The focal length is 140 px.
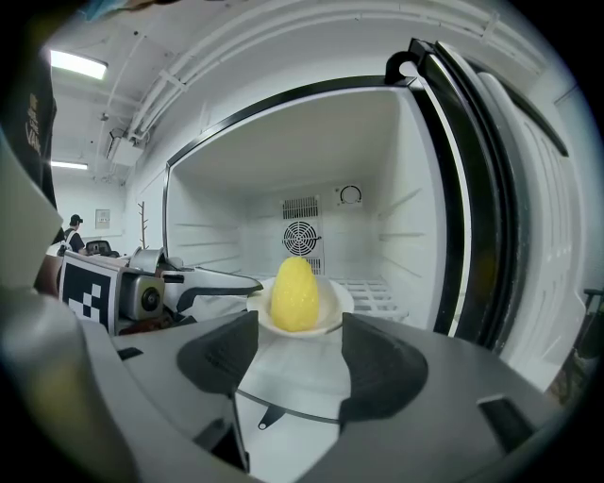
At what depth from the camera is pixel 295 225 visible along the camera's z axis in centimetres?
35.5

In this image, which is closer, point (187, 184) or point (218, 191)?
point (187, 184)

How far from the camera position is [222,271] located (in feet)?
1.01

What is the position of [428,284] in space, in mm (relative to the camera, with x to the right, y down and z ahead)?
(134, 45, 114)

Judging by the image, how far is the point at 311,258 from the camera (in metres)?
0.34

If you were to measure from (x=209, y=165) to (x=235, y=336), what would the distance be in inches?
10.70

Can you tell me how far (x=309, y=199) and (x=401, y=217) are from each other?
0.710ft

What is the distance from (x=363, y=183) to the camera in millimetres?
302

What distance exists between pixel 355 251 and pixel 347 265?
0.04 metres

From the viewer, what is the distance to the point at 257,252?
0.39 meters

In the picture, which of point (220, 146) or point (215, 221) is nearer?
point (220, 146)

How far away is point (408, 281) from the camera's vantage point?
161 mm

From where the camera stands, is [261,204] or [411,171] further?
[261,204]

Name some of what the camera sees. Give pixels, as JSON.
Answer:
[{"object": "corn", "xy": [294, 294]}]

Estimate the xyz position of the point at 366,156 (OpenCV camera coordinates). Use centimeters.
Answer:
(11.5, -14.5, 21.0)

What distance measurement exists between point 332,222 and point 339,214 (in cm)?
2.3

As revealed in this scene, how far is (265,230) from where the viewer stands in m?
0.38

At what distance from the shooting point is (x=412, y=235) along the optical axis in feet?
0.50
